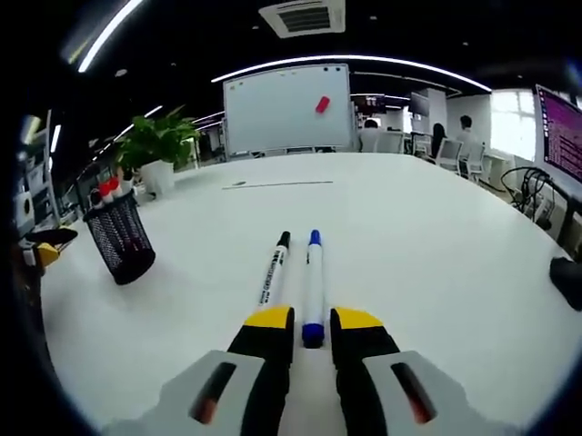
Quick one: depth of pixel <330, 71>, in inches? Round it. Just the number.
39
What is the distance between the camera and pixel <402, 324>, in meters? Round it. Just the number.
0.11
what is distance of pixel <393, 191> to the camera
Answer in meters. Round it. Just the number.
0.36
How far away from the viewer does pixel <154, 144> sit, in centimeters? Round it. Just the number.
48
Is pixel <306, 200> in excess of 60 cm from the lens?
no
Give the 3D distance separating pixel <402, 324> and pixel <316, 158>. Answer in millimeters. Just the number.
764
